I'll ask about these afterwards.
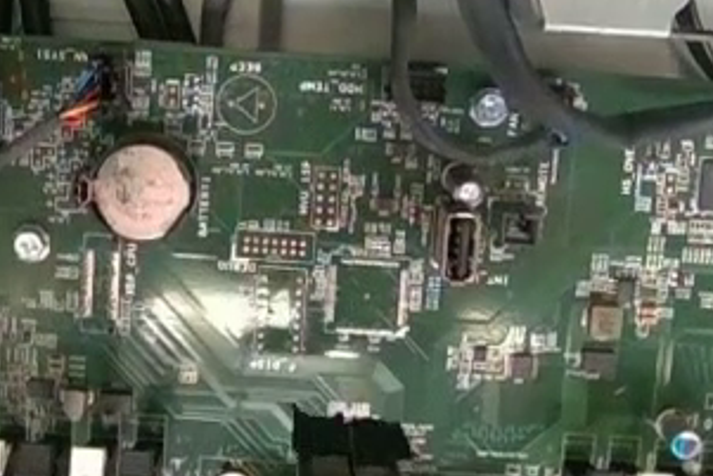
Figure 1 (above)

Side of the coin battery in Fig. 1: left.
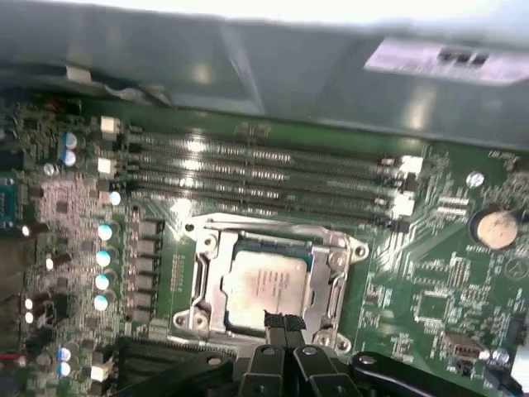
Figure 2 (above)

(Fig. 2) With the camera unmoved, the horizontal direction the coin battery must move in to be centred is left.
